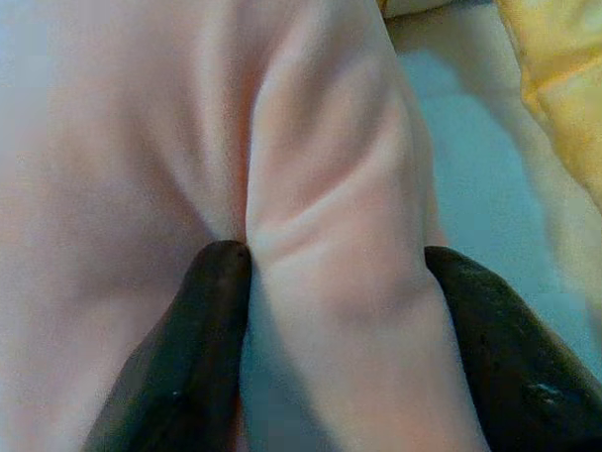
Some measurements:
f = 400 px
Compute the depth of the thick pink ridge at (331, 240) in camera coordinates. Measure in inches. -> 3.2 inches.
What is the Euclidean distance between the thick pink ridge at (331, 240) and pixel (203, 267)? Measure in inches. -> 1.1 inches.
Which is farther away in this picture, pixel (298, 39) or pixel (395, 388)? -> Pixel (298, 39).
From the camera, how far is pixel (235, 361)? Measure in inches. -> 2.9 inches.
distance camera pixel (535, 421)
Measure in inches. -> 2.3 inches.
